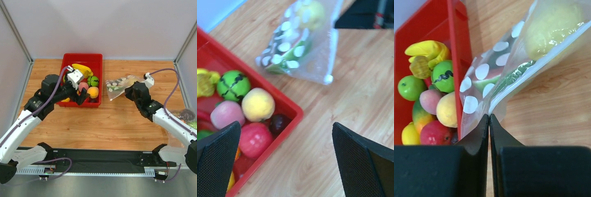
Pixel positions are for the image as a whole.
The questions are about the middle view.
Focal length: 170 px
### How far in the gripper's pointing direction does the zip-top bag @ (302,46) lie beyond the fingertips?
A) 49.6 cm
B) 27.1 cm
B

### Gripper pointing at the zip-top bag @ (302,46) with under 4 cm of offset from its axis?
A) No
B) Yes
A

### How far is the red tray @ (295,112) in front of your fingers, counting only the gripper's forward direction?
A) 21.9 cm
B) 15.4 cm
B

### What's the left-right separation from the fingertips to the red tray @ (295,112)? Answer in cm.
1.8 cm right

